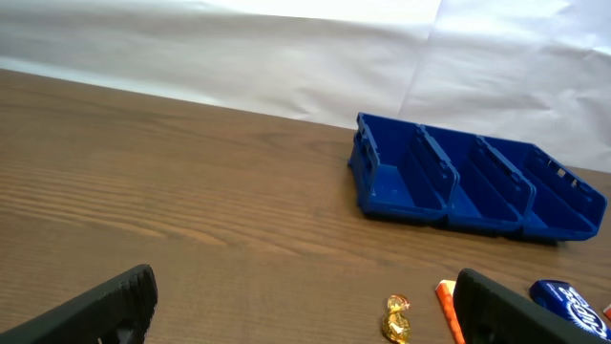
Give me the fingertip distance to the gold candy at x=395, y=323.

206 millimeters

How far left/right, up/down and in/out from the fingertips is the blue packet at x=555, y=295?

243 millimeters right; 170 millimeters down; 162 millimeters forward

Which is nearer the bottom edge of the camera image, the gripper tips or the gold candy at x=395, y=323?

the gold candy at x=395, y=323

